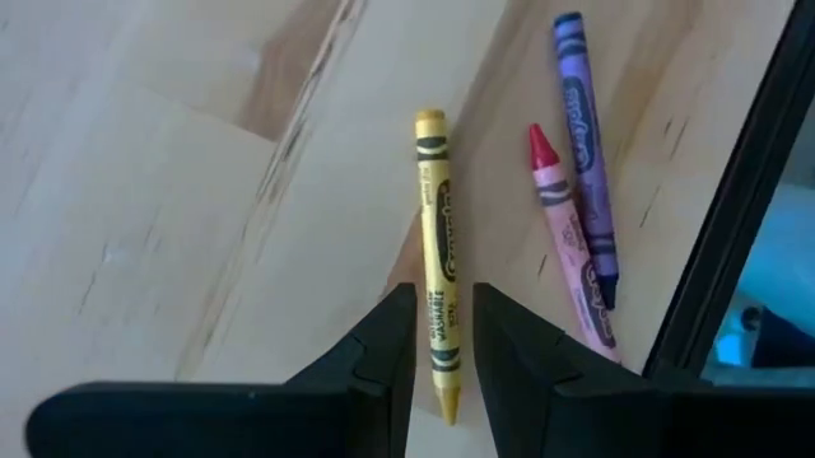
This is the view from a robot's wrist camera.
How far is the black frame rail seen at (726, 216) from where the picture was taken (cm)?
Around 14.3 centimeters.
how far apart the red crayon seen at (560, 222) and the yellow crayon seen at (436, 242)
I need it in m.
Estimated: 0.041 meters.
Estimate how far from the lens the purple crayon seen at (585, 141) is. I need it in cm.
It's 12.5 centimeters away.
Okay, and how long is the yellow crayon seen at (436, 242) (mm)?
Looks like 93 millimeters.
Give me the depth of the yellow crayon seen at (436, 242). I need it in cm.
Estimated at 11.4 centimeters.
